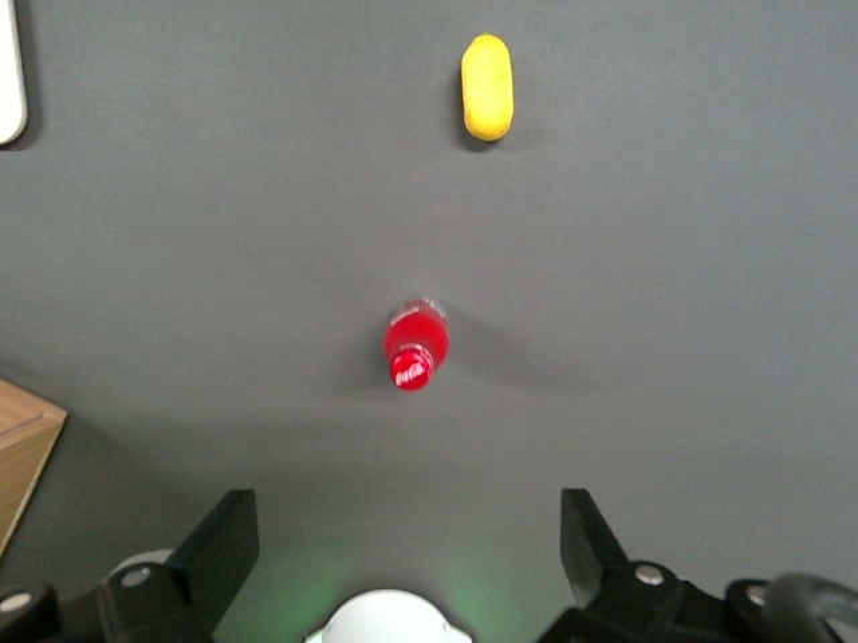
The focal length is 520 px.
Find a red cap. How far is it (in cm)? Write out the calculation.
Pixel: (412, 367)
Edges: (396, 385), (428, 352)
Size in the image = √((428 - 396)² + (385 - 352)²) = 46 px
Actual size ≈ 3.0 cm
Depth = focal length · actual size / size in the image = 520 · 3.0 / 46 = 33.9 cm
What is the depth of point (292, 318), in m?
0.52
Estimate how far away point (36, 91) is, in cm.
47.6
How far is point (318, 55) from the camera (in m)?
0.48
